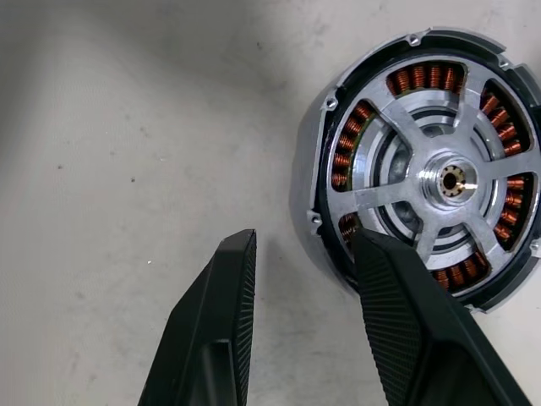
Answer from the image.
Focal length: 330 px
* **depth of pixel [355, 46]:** 13 cm
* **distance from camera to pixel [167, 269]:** 11 cm
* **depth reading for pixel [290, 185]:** 12 cm
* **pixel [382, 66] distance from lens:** 11 cm
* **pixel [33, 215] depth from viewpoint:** 11 cm
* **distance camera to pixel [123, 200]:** 11 cm
